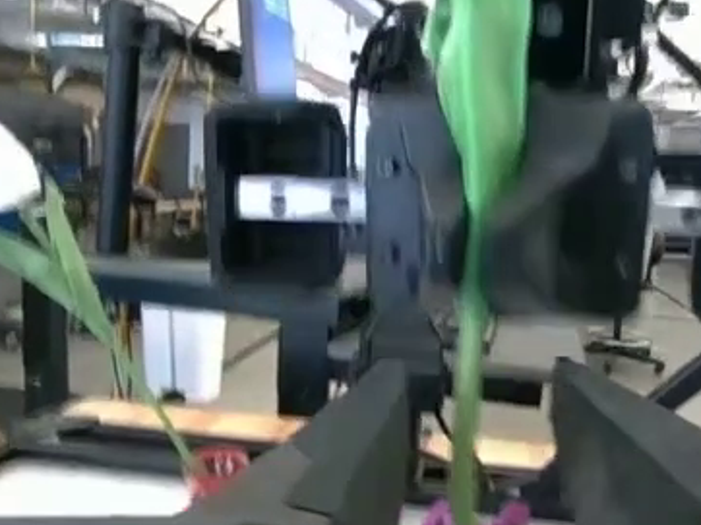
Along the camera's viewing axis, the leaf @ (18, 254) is 35.2 cm out.
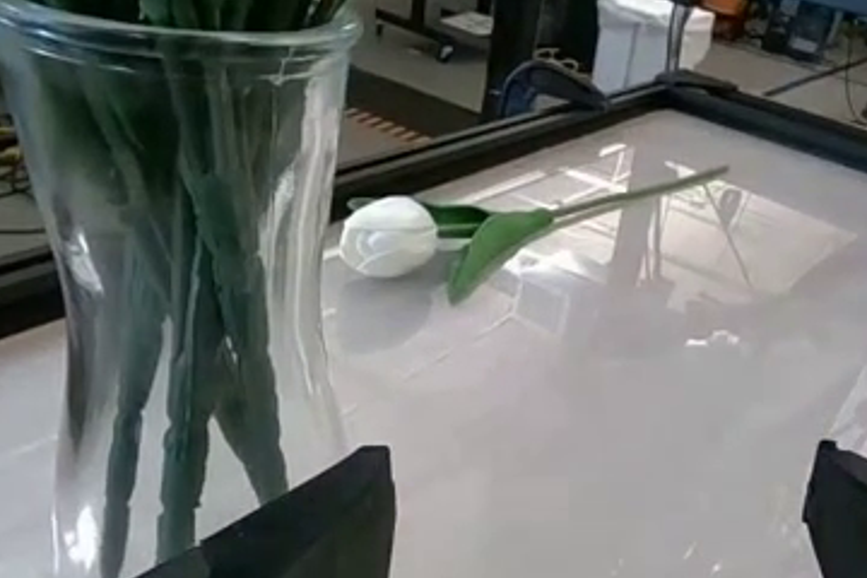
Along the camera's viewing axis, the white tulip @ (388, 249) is 32.5 cm out.
